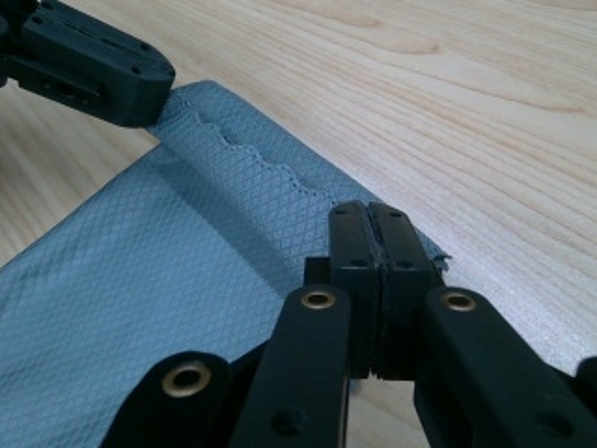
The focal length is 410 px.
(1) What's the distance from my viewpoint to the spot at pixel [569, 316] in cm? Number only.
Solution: 11.4
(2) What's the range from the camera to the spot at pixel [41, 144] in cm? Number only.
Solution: 19.2
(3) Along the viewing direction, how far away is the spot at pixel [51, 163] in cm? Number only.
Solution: 18.5
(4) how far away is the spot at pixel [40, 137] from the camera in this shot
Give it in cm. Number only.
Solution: 19.5
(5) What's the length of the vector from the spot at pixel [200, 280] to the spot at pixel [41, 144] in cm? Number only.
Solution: 11.9
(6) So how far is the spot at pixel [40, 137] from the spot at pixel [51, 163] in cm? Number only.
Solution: 2.0
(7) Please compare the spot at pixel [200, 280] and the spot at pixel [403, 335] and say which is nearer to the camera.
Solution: spot at pixel [403, 335]
